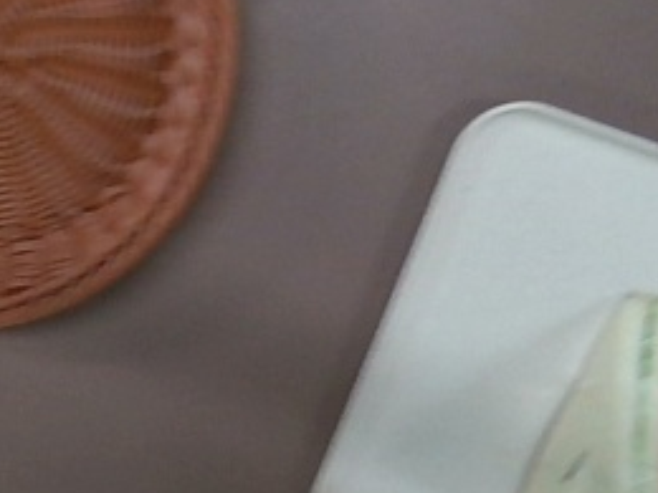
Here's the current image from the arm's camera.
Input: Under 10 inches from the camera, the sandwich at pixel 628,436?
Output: Nope
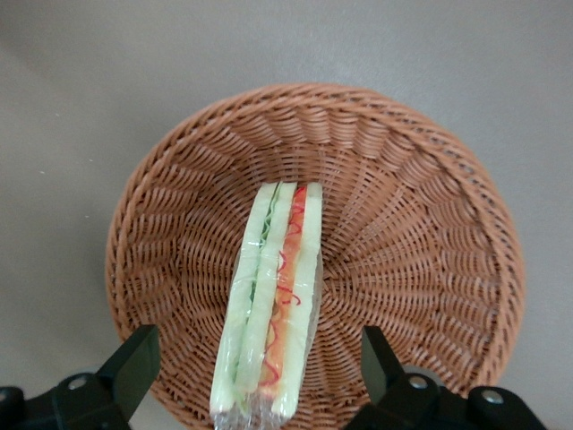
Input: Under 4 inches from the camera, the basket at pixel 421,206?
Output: Nope
